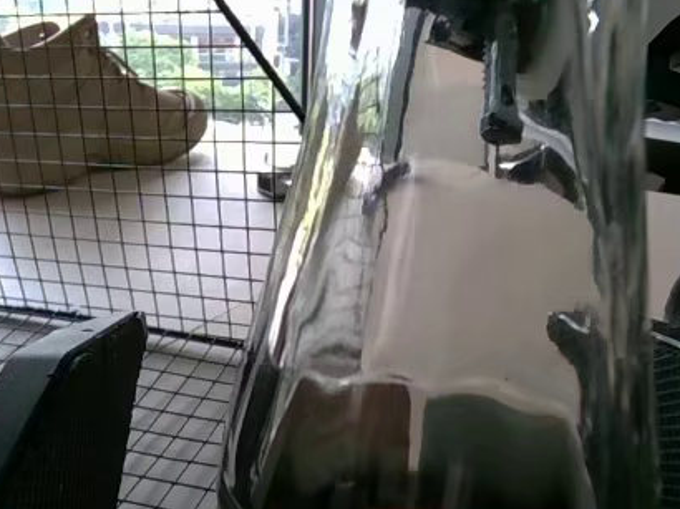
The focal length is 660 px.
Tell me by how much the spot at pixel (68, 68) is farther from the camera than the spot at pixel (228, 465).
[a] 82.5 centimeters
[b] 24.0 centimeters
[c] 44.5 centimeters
[c] 44.5 centimeters

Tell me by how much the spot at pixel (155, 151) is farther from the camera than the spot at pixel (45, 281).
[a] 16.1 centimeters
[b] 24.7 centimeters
[b] 24.7 centimeters

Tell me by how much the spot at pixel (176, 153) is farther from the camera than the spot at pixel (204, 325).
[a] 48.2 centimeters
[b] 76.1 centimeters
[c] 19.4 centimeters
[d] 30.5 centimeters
[d] 30.5 centimeters

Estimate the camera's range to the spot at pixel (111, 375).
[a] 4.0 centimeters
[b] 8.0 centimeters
[b] 8.0 centimeters

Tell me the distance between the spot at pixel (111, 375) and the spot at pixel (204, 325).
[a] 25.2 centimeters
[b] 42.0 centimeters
[a] 25.2 centimeters

